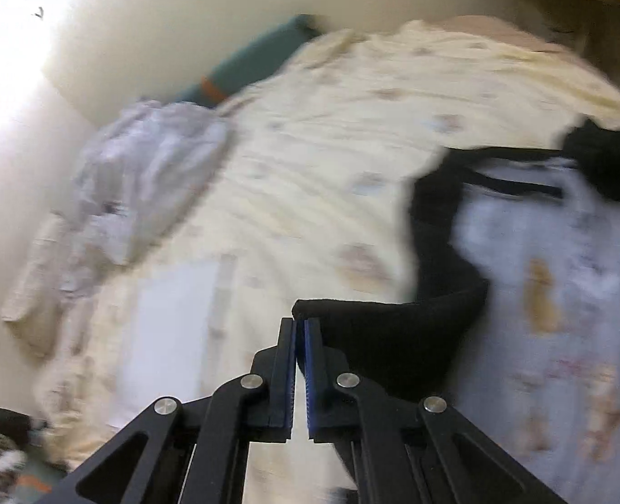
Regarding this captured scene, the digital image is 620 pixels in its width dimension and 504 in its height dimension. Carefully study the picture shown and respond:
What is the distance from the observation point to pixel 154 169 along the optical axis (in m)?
0.714

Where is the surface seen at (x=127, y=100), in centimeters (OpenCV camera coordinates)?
(-96.1, -81.2, 109.0)

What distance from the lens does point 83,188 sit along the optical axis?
0.803 metres

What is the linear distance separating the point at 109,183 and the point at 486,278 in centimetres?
102.4

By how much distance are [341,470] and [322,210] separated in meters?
0.341

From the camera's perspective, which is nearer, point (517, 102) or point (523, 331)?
point (523, 331)

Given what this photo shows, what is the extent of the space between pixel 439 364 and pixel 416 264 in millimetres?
117

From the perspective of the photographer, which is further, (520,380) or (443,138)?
(443,138)

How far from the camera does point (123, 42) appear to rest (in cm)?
80.9

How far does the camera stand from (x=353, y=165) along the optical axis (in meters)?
0.434

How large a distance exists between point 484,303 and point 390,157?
26.3 centimetres

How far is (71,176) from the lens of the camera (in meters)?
1.059

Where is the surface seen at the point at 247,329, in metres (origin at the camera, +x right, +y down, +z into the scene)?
(-0.085, 0.106, 0.368)

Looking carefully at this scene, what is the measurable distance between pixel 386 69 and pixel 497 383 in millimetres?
675

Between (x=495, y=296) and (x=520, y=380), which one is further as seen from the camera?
(x=495, y=296)

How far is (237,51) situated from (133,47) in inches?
21.85

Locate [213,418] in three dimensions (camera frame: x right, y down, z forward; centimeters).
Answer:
(-2.5, 4.3, 6.0)

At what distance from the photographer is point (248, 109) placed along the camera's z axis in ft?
3.019

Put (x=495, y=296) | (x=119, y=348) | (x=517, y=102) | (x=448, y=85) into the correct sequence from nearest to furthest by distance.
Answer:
1. (x=495, y=296)
2. (x=517, y=102)
3. (x=448, y=85)
4. (x=119, y=348)

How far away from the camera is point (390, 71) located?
54.3 cm

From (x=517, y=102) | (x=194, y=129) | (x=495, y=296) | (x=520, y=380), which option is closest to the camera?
(x=520, y=380)

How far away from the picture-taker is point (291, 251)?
403mm

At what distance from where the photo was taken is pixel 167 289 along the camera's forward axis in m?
0.538
